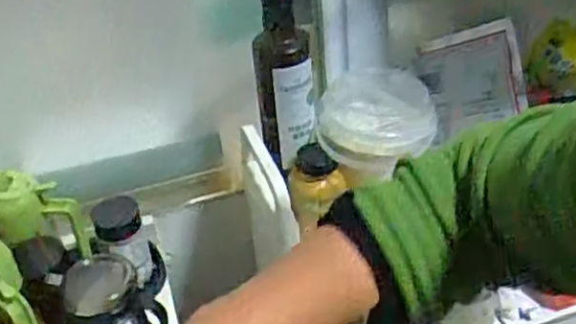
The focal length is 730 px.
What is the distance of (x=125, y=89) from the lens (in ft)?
2.773

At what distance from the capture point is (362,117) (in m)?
0.741

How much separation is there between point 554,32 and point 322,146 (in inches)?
11.02

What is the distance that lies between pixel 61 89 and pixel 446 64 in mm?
425

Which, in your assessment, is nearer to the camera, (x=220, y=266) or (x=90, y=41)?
(x=90, y=41)

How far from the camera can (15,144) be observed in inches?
34.12

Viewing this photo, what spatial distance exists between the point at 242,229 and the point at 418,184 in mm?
542

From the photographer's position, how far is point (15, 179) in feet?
2.419

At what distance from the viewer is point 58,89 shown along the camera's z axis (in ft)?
2.671

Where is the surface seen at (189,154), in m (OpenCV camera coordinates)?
(-0.118, -0.009, 0.871)

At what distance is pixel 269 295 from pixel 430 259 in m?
0.098

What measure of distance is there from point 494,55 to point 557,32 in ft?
0.349

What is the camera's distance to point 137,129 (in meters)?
0.912

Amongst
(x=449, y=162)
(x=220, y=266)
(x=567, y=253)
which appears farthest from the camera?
(x=220, y=266)

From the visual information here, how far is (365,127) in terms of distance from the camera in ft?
2.402

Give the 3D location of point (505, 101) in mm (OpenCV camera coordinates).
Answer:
(210, -59, 719)

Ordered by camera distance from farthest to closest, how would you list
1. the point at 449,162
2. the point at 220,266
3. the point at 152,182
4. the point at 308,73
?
the point at 220,266, the point at 152,182, the point at 308,73, the point at 449,162

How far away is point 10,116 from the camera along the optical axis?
0.830 metres

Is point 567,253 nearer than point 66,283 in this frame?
Yes

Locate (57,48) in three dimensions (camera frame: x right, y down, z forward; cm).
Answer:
(-24.3, -11.9, 75.3)

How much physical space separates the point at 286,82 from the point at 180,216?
0.273 m

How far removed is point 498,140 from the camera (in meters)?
0.436

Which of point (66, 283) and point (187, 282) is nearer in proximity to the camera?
point (66, 283)
